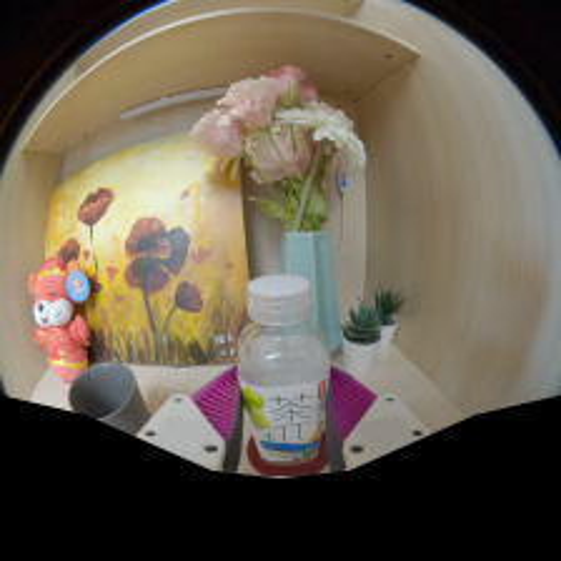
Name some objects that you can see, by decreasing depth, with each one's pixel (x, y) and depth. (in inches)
1. small potted succulent: [389, 301], 12.4 in
2. poppy flower painting: [159, 234], 11.6 in
3. small potted succulent: [361, 331], 11.2 in
4. teal vase: [301, 254], 10.2 in
5. pink flower: [296, 146], 8.6 in
6. pink flower: [216, 133], 8.1 in
7. white flower: [326, 123], 6.7 in
8. pink flower: [249, 101], 6.5 in

